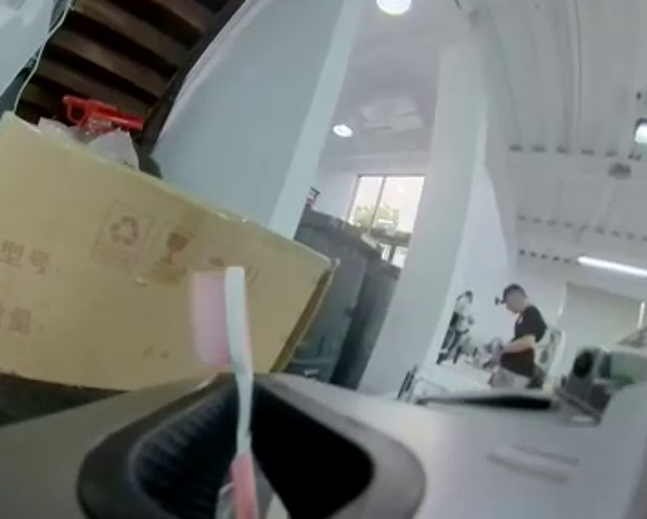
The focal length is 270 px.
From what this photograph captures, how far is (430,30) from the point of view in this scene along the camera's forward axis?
1.473 meters

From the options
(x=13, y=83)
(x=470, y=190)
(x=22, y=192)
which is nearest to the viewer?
(x=22, y=192)

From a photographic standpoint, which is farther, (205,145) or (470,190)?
(470,190)

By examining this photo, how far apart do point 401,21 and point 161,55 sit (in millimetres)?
1557

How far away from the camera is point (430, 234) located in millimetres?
1366

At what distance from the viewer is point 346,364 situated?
4.862 ft

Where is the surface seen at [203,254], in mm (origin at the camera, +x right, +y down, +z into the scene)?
(-146, -4, 318)

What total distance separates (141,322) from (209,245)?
0.430 ft

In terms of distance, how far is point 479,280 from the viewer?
4216mm

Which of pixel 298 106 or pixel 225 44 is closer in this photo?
pixel 298 106

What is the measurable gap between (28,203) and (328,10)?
1144 millimetres

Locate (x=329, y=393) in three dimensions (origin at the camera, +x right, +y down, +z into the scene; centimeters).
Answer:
(0.4, 4.7, 9.4)

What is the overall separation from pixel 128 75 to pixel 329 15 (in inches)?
54.64

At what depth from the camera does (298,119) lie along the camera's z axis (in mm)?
757

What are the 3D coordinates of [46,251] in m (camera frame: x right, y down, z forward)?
(-0.275, -0.003, 0.188)

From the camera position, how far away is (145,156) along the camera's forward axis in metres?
1.012

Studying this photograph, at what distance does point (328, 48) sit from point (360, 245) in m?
0.747

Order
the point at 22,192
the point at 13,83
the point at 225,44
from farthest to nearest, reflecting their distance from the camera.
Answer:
the point at 225,44 > the point at 13,83 > the point at 22,192

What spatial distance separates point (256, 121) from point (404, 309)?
1.053m

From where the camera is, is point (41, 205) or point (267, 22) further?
point (267, 22)

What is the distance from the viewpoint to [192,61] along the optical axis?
1.384 m

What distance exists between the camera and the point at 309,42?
32.82 inches

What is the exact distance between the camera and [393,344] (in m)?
1.336
